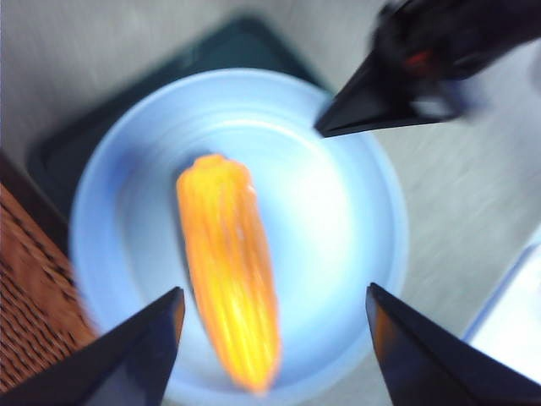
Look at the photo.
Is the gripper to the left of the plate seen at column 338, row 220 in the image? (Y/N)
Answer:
Y
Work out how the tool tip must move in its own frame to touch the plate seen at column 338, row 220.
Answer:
0.050 meters right / 0.053 meters down / 0.186 meters forward
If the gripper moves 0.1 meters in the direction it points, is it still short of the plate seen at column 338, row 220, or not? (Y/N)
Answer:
Y
